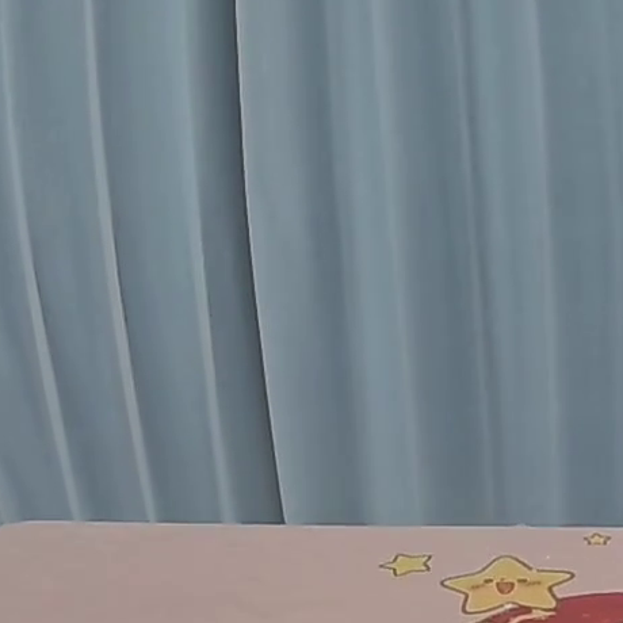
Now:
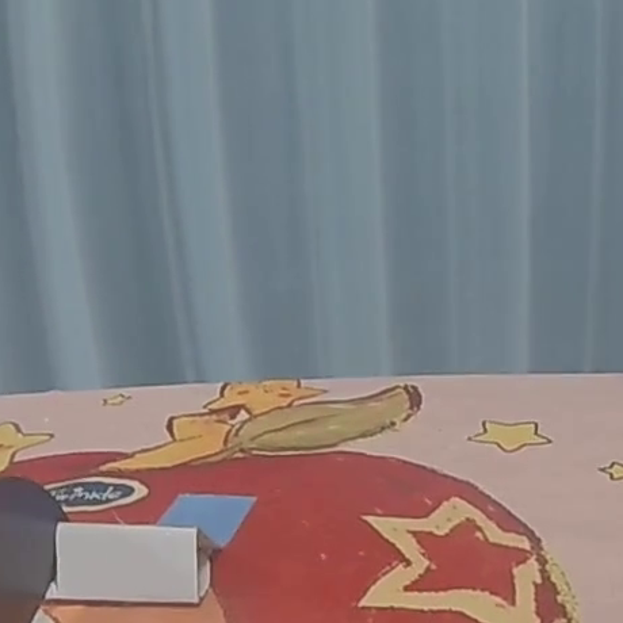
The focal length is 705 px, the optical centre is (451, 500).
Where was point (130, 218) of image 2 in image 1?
[454, 349]
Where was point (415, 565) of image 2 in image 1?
out of view
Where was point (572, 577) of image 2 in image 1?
out of view
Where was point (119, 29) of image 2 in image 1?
[449, 173]
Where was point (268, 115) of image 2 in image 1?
[596, 262]
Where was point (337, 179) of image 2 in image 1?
out of view
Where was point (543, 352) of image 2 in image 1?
out of view
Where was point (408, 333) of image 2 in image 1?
out of view
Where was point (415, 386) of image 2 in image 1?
out of view
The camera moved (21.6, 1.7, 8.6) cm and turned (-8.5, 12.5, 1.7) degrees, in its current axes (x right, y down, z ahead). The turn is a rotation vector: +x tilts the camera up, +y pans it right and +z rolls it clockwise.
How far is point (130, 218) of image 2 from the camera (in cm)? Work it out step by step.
In image 1: (454, 349)
Lens distortion: too large to triangulate
Estimated depth: about 87.7 cm
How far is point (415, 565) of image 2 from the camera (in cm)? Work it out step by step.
In image 1: out of view, so can't triangulate
Estimated depth: about 26.1 cm
